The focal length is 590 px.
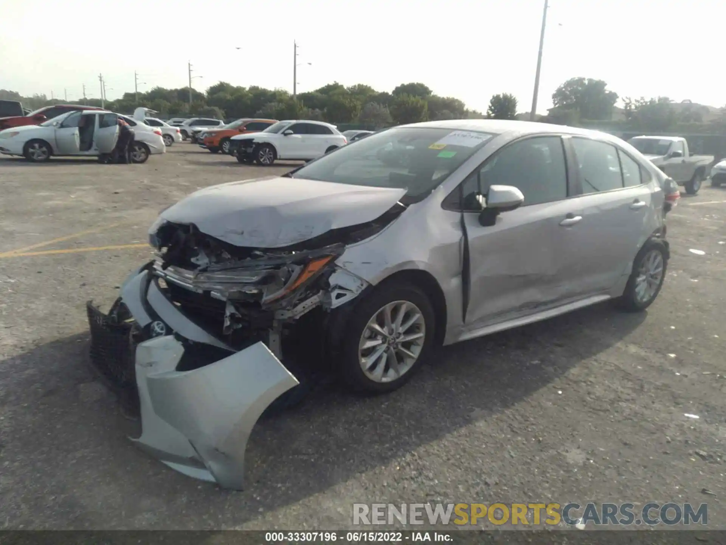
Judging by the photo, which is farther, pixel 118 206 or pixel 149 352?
pixel 118 206

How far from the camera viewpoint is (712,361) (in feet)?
15.0

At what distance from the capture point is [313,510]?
2.67m

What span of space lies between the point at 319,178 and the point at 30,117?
18.7 meters

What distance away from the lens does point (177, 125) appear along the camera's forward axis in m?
41.5

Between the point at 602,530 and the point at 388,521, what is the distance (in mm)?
977

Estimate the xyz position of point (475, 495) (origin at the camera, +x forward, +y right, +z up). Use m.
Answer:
(2.84, 0.55, -1.08)

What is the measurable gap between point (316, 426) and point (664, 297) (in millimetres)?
4548

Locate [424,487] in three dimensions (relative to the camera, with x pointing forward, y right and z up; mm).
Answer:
(2873, 302, -1050)

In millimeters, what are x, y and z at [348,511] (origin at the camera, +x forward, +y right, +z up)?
(2682, -68, -1091)

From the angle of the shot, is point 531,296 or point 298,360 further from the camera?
point 531,296

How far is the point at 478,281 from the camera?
393 centimetres

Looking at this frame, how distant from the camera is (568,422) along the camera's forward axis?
356 centimetres

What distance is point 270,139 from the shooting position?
824 inches

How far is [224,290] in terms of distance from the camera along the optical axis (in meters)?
3.23

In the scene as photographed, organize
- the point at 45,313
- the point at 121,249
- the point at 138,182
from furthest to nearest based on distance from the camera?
the point at 138,182
the point at 121,249
the point at 45,313

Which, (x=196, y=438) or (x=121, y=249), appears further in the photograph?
(x=121, y=249)

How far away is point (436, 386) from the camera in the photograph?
389 cm

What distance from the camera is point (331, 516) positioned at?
8.68 feet

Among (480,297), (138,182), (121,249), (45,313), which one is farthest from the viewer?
(138,182)

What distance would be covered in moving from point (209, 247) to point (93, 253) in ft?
12.5

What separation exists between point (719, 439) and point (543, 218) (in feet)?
5.87

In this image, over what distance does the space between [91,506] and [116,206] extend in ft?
27.1
